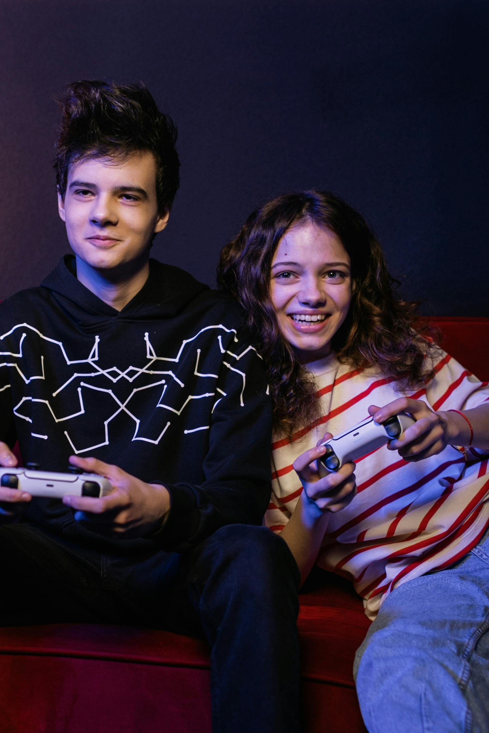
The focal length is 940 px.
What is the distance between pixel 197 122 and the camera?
7.25 feet

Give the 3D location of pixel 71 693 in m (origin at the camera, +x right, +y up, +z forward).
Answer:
(-0.22, -0.42, 1.17)

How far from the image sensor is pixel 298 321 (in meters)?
1.51

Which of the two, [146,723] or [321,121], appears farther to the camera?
[321,121]

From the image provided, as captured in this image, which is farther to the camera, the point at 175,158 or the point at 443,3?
the point at 443,3

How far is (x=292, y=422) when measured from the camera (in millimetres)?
1481

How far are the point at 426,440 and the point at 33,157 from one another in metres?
1.33

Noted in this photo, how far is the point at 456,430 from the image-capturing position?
1.37 metres

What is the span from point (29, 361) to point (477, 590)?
742 mm

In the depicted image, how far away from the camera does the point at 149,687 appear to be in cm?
116

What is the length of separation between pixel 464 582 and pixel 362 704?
266 millimetres

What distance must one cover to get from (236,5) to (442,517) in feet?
4.42

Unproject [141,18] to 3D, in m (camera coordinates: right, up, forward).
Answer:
(-0.24, 0.78, 2.25)

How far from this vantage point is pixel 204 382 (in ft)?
4.72

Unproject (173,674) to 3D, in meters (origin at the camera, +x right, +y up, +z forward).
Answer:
(-0.09, -0.39, 1.15)

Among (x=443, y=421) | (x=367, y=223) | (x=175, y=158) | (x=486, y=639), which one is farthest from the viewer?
(x=367, y=223)

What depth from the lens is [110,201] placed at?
1.49 m

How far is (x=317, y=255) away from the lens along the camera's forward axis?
1520mm

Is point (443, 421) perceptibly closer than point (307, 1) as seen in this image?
Yes

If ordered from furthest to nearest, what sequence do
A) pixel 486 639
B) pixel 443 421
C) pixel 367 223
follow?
pixel 367 223, pixel 443 421, pixel 486 639

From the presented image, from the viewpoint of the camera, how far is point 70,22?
2.26m

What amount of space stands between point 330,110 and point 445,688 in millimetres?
1493

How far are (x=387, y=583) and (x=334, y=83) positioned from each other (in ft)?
4.05
